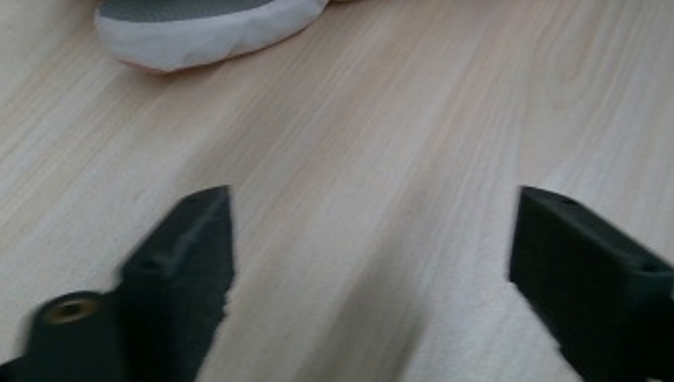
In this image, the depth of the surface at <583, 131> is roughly 16.1 cm.
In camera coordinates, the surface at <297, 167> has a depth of 13.9 cm.
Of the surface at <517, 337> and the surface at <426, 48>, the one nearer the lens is the surface at <517, 337>.
